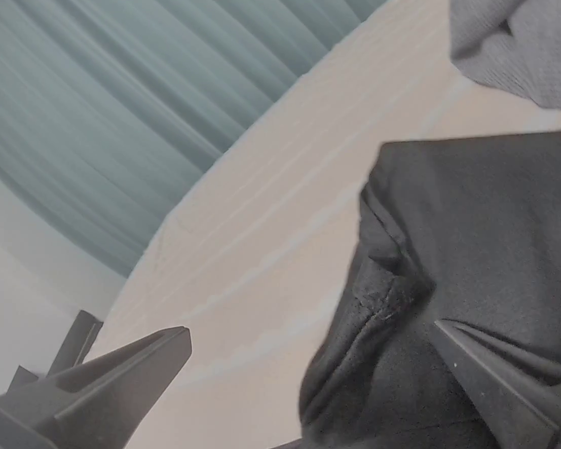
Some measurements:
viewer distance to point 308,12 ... 93.9 cm.
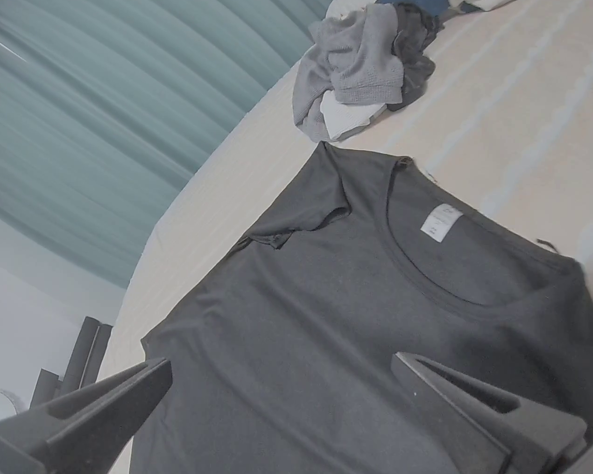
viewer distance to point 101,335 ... 172.8 cm.
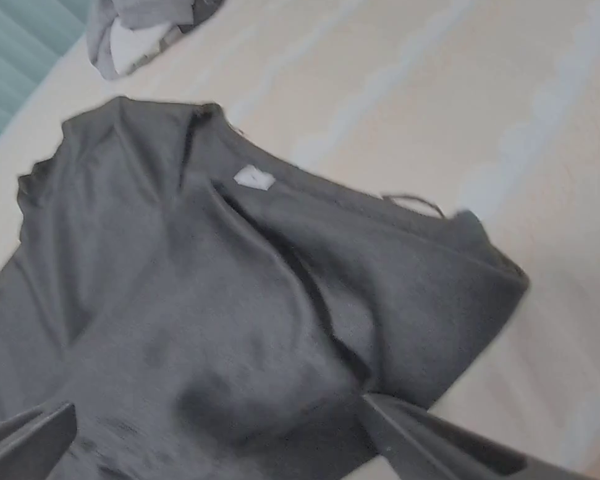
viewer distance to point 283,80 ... 19.5 cm.
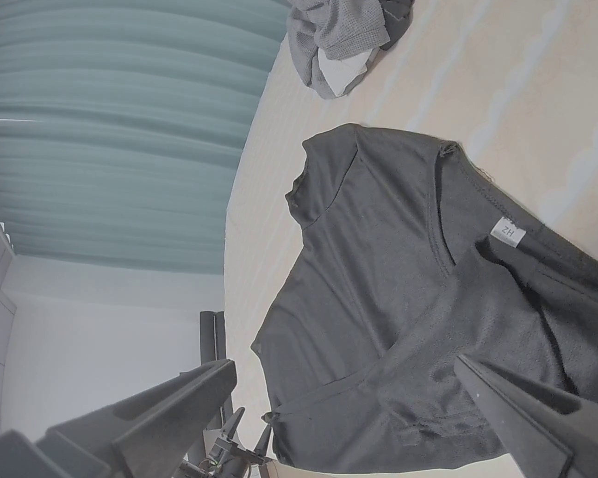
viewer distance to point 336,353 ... 27.6 cm.
